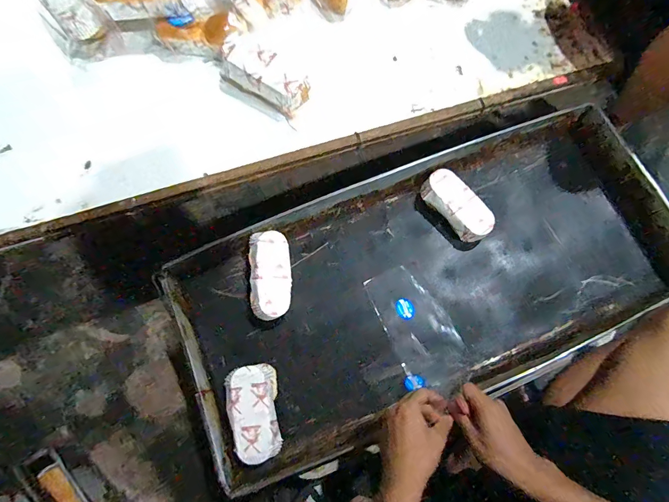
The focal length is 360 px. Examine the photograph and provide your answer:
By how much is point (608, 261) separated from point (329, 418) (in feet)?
1.86

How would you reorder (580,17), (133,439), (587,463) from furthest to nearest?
(133,439), (580,17), (587,463)

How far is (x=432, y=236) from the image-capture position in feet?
2.12

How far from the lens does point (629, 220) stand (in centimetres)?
61.1

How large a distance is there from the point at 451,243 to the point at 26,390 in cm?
87.5

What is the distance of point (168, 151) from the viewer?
60.0 centimetres

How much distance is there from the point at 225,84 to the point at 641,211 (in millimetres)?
747

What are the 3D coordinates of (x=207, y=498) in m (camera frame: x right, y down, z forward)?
(-0.247, 0.492, 0.708)

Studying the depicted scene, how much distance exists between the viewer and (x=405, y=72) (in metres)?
0.62

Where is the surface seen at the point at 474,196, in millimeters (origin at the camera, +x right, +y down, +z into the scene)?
(248, -95, 613)

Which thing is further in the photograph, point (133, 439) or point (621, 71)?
point (133, 439)

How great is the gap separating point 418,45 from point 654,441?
2.242 feet

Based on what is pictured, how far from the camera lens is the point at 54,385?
76.8 centimetres

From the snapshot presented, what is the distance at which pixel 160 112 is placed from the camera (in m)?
0.62

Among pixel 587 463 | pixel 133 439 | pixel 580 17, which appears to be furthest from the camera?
pixel 133 439

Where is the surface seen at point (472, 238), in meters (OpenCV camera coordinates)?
(0.244, -0.021, 0.604)

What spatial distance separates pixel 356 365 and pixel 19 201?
1.837 ft

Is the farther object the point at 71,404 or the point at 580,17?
the point at 71,404

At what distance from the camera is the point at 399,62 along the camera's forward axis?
0.62 meters

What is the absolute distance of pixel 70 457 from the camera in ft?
2.24

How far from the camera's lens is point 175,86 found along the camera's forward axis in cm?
63.6

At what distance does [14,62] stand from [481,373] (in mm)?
924

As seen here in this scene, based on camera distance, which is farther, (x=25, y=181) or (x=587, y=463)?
(x=25, y=181)
